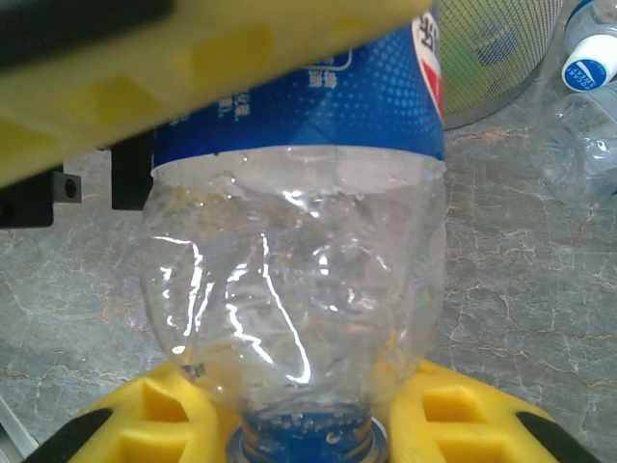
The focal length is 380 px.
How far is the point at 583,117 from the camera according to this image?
0.211 m

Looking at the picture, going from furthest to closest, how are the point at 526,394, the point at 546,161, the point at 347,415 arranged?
the point at 546,161 > the point at 526,394 > the point at 347,415

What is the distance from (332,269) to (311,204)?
10 mm

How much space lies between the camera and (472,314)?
226 mm

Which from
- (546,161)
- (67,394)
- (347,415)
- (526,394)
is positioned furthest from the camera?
(67,394)

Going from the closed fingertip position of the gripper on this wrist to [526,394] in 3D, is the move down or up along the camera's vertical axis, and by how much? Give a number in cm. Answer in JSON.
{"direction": "down", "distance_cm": 5.3}

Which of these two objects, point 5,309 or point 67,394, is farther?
point 5,309

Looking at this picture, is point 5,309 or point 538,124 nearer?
point 538,124

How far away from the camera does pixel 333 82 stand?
56 millimetres

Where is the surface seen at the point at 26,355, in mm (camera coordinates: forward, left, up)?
(290, 222, -99)

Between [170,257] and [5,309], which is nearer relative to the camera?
[170,257]

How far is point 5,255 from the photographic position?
350 millimetres

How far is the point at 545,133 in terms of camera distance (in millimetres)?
234

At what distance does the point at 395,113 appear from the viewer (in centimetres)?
6.1

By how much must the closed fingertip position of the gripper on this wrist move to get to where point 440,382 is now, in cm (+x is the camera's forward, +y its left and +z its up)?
(-2.0, -2.5, 0.5)

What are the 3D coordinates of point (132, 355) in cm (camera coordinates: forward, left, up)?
(26.8, 12.9, -9.1)

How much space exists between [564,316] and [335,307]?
215 millimetres

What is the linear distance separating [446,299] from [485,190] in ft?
0.282

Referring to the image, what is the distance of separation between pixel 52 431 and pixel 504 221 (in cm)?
33.6

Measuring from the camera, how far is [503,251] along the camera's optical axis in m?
0.240

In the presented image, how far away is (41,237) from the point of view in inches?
13.79

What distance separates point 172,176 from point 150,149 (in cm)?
5.8

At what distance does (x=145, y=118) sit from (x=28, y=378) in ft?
1.074

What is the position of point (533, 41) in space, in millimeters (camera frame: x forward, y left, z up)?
(252, -149, 126)

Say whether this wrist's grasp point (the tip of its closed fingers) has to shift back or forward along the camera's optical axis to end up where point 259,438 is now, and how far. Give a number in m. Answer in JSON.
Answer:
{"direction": "back", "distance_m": 0.037}

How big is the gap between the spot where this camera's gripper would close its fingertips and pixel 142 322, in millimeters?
227

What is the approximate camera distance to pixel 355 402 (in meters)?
0.054
